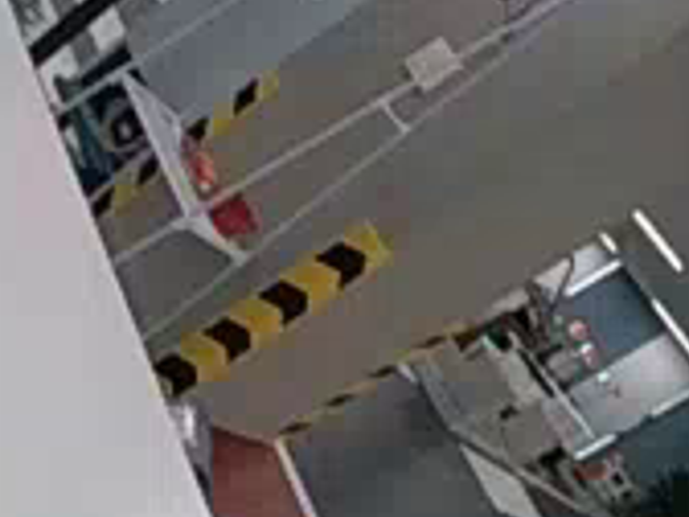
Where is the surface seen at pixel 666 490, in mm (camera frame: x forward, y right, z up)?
(13861, 4766, -3488)

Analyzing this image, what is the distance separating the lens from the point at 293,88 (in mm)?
2631

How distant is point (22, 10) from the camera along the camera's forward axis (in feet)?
11.90

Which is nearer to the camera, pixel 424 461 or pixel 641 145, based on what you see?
pixel 641 145

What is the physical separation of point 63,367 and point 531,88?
6.476ft

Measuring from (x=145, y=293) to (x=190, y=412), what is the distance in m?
0.42

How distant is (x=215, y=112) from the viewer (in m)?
2.71

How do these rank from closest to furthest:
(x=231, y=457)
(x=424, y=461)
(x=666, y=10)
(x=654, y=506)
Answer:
(x=666, y=10), (x=231, y=457), (x=424, y=461), (x=654, y=506)

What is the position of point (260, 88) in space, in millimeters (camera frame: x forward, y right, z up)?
(2679, -261, 511)

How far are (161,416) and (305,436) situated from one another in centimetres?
316.3

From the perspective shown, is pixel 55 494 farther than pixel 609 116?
No

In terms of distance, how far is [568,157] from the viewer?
7.977ft

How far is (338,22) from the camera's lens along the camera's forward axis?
103.96 inches

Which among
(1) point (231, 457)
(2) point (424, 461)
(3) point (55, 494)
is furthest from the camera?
(2) point (424, 461)

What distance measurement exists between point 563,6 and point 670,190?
0.90m

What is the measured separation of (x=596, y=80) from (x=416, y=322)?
94.1 centimetres

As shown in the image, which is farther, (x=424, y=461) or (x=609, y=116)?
(x=424, y=461)

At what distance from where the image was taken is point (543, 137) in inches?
90.78

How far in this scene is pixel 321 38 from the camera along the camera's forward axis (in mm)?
2650

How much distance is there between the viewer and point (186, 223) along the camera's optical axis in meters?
2.15

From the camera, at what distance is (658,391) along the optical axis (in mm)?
13885

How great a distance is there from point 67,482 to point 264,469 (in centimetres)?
263.9

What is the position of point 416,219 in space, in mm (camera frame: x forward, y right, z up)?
(2348, 176, 100)
